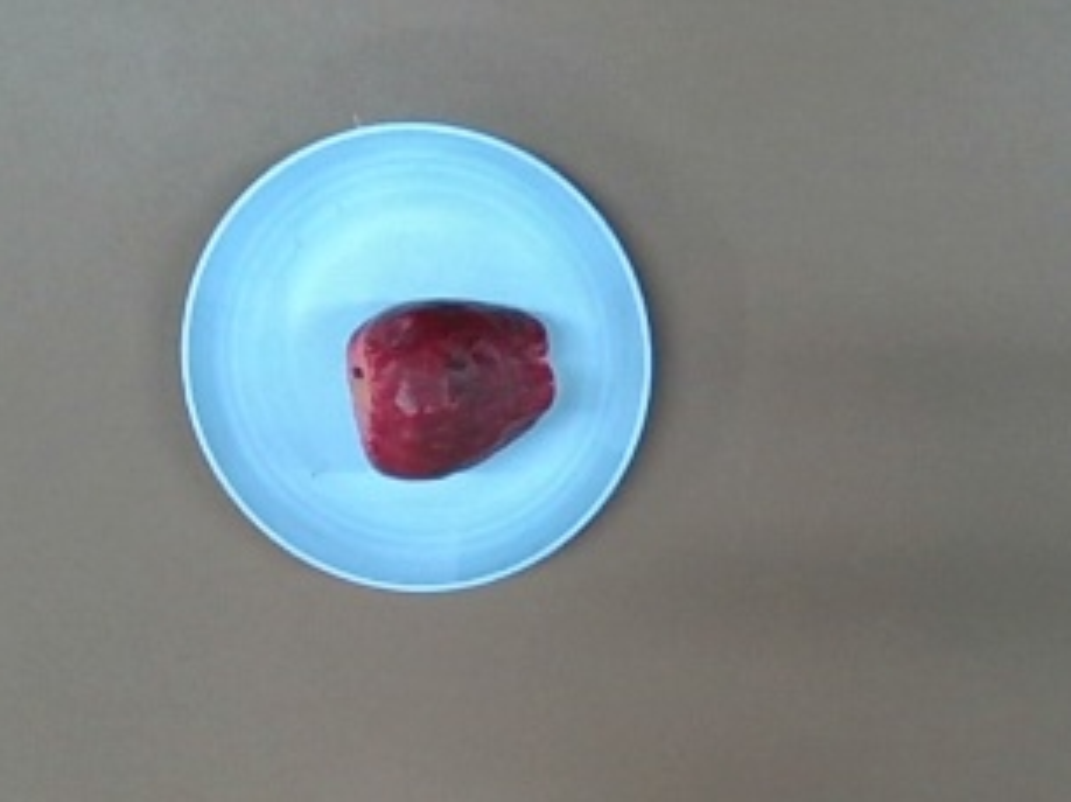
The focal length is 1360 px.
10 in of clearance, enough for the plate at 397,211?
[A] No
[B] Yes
[B] Yes
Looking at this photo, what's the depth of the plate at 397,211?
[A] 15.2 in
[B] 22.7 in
[B] 22.7 in
